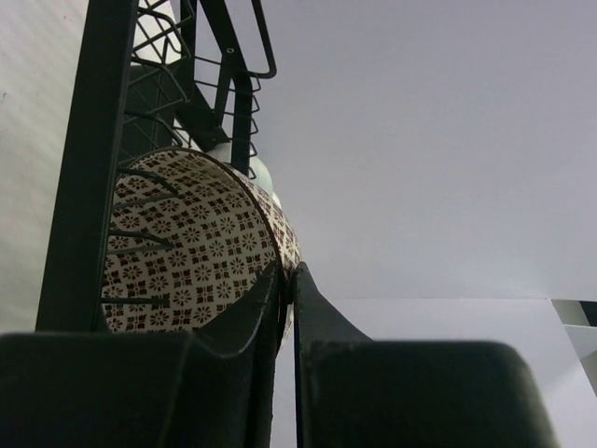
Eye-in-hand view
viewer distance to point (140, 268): 19.4 centimeters.
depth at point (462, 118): 60.6 centimeters.
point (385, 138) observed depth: 64.6 centimeters.
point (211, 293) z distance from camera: 19.3 centimeters.
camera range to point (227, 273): 19.4 centimeters.
